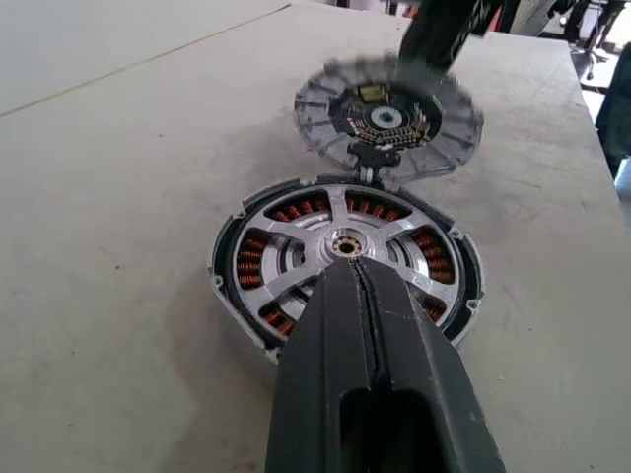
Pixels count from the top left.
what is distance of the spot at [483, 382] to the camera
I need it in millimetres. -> 138
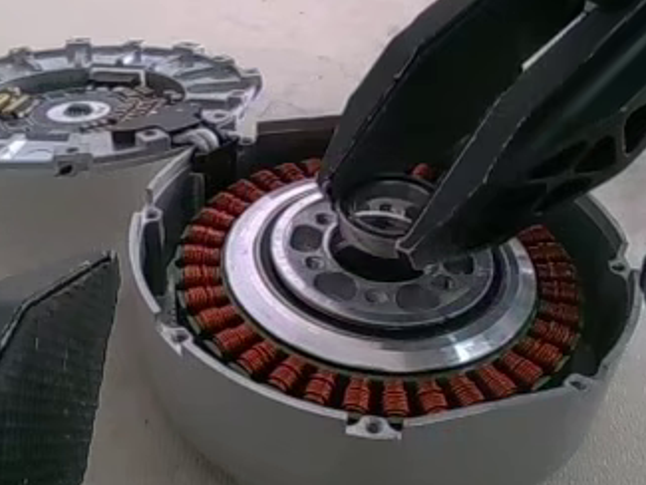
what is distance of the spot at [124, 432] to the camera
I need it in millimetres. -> 142
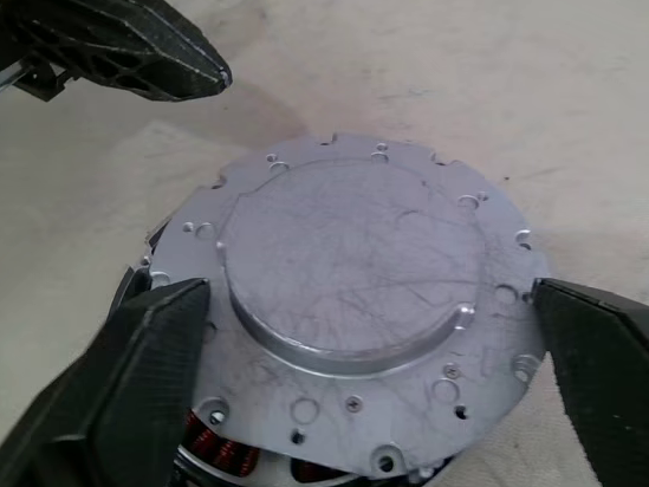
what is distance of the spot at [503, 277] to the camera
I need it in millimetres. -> 100
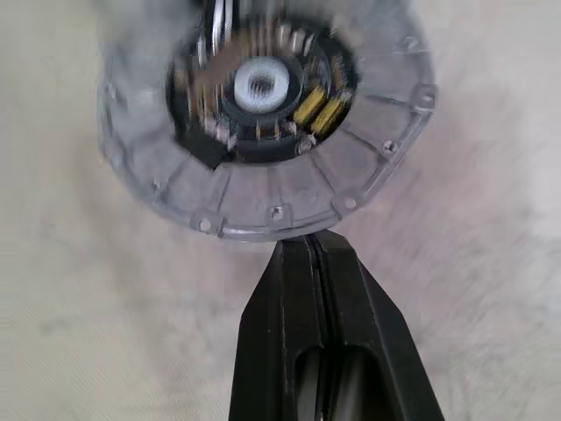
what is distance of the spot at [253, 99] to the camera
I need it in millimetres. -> 104
